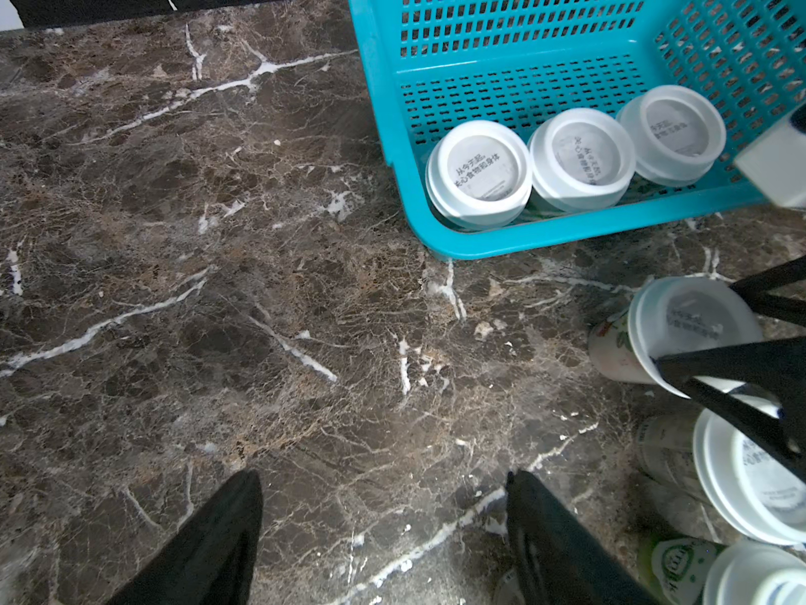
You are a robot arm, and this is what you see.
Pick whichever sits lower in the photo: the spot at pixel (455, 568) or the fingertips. The spot at pixel (455, 568)
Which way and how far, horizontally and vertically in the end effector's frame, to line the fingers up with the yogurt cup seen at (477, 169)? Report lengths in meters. Right 0.064 meters / up 0.054 meters
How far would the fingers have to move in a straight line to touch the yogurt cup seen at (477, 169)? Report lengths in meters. Roughly 0.199 meters
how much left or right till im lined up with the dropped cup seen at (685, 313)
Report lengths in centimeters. Right 19.3 centimeters
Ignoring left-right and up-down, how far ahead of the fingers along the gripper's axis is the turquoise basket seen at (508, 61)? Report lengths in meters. Roughly 0.350 meters
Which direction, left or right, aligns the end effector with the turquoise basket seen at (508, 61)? Right
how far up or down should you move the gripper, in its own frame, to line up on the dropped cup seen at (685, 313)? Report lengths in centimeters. Down 2.0 centimeters
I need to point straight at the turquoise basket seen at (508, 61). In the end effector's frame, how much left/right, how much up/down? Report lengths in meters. Right 0.129 meters / up 0.130 meters
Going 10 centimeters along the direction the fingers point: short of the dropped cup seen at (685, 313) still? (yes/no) Yes
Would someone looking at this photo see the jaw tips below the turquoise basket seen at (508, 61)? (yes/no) Yes
